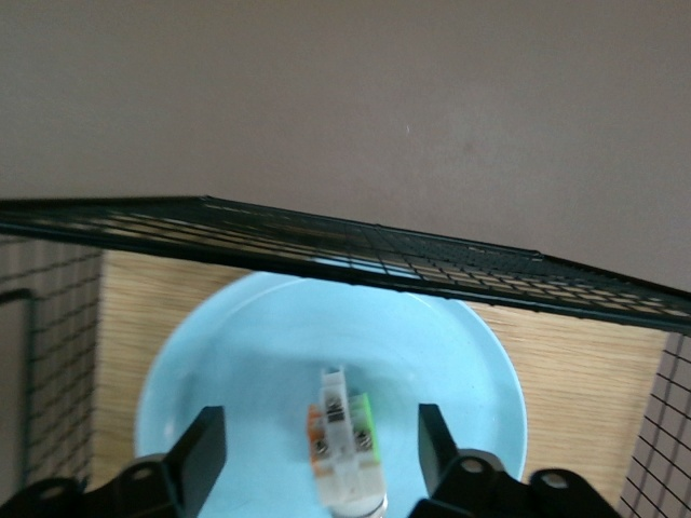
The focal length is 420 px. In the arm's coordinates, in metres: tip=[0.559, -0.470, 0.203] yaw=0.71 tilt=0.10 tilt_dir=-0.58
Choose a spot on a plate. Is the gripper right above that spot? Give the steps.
Plate: at (239, 357)
Spot straight below the gripper: (325, 369)
Offset right in the image ≈ -0.043 m
Offset up in the image ≈ 0.009 m
Image right, in the arm's axes = (cos(yaw), sin(yaw)) = (cos(0.71), sin(0.71)) = (0.758, 0.652)
Image up, in the arm's axes = (-sin(yaw), cos(yaw)) = (-0.652, 0.758)
Move = offset right * image right + offset up * image up = -0.043 * (0.758, 0.652) + 0.009 * (-0.652, 0.758) = (-0.038, -0.021) m
Target = tip + move = (0.559, -0.470) + (-0.038, -0.021) = (0.521, -0.491) m
Distance to move = sqrt((-0.038)^2 + (-0.021)^2) = 0.043 m
Lined up (within 0.02 m)? 0.043 >= 0.02, so no
